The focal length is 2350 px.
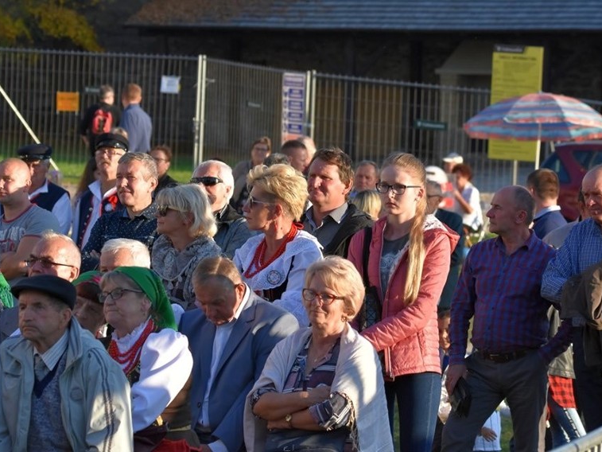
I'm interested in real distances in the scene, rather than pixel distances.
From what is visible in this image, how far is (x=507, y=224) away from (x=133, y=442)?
405cm

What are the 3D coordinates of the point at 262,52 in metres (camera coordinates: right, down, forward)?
(-0.98, -4.46, 60.41)

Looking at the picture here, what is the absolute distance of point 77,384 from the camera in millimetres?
9237

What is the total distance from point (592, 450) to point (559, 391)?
6.30 meters

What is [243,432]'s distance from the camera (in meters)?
10.9

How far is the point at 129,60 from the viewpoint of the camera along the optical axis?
58.5 metres

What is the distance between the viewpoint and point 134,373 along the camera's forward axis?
406 inches

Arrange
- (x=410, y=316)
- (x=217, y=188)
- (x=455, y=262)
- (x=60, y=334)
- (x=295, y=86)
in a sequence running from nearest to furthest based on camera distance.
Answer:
(x=60, y=334) → (x=410, y=316) → (x=217, y=188) → (x=455, y=262) → (x=295, y=86)

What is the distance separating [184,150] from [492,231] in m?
28.9

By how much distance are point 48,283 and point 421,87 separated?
90.6ft

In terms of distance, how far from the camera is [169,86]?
3716 cm

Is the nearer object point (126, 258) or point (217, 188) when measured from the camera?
point (126, 258)

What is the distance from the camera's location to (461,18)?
172ft

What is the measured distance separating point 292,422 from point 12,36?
1841 inches

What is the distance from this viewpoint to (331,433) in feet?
34.2

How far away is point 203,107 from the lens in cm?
3680

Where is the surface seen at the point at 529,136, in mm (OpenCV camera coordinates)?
(3150, -1235, 32496)

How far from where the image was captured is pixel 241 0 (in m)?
58.7

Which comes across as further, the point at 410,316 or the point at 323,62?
the point at 323,62

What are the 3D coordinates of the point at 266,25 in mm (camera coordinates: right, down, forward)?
(-834, -4785, 56097)

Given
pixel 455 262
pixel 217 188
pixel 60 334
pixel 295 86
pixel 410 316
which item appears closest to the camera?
pixel 60 334

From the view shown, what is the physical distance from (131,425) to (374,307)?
306cm

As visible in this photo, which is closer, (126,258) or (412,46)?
(126,258)
